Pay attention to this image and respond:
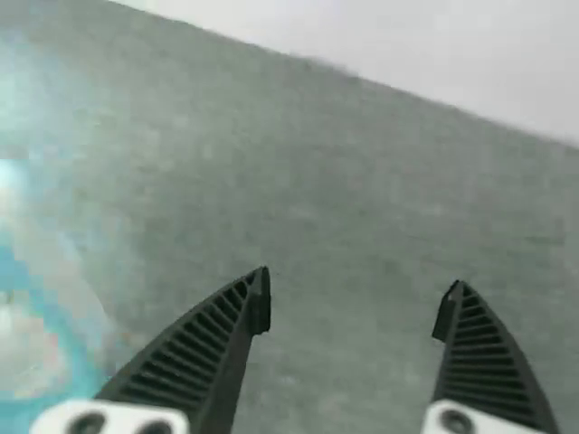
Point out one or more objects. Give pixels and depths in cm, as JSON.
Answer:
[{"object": "pouch", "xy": [27, 299], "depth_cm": 32.2}]

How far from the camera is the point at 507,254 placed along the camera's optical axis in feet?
1.150

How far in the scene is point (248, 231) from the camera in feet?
1.146

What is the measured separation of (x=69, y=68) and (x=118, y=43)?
0.054m

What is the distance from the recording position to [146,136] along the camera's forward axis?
38.2cm

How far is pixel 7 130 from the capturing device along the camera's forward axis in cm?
38.1

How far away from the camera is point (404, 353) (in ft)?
1.046

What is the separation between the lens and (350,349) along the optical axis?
318mm

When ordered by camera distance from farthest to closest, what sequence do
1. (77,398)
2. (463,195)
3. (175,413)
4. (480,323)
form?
(463,195)
(77,398)
(480,323)
(175,413)

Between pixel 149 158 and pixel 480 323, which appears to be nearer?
pixel 480 323

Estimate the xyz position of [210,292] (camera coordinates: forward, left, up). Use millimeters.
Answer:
(329, 71, -60)

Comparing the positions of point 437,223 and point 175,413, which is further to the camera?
point 437,223

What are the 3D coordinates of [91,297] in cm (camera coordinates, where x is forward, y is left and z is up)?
(32.5, 16.4, -6.3)

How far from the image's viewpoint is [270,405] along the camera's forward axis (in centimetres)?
30.1

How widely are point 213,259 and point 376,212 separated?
147 mm

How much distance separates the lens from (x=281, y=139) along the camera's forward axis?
15.13 inches

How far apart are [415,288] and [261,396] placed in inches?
5.85

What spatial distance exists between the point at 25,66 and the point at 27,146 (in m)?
0.098
